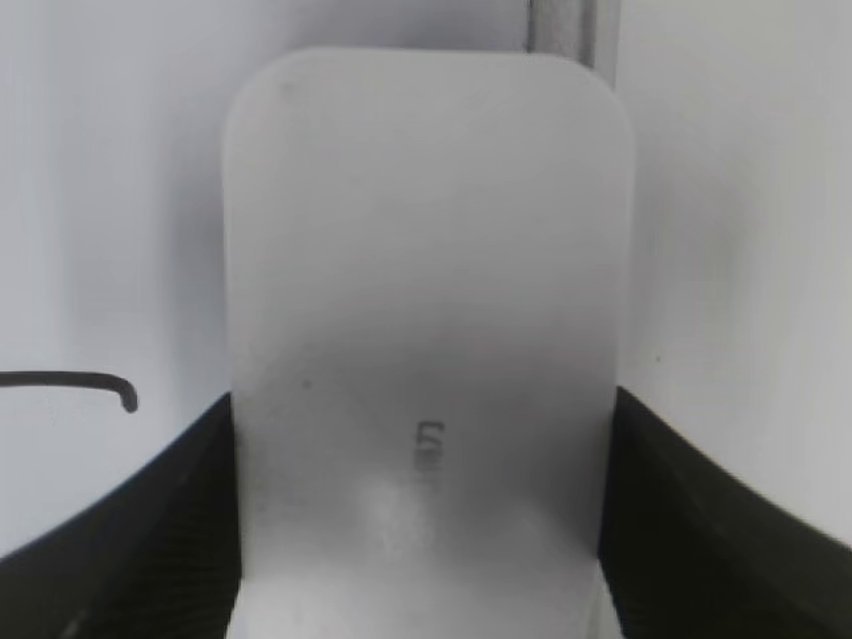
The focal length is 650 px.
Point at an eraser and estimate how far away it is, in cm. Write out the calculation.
Position in the image: (427, 305)
Edge pixels: (229, 343), (617, 343)
Size in the image = 617 - 229 = 388 px
Physical size: about 5.8 cm
Distance = focal length * physical size / size in the image = 650 * 5.8 / 388 = 9.7 cm
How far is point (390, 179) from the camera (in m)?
0.09
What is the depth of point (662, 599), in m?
0.09
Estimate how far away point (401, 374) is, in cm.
9.7
